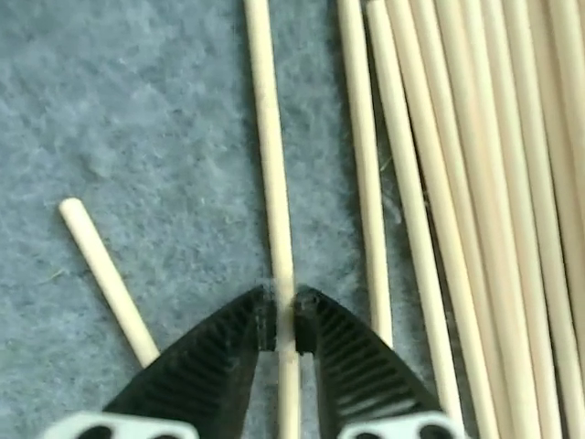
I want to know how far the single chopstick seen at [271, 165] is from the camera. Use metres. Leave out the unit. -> 0.11
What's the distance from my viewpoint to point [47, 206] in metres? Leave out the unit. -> 0.11
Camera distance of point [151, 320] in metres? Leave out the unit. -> 0.12
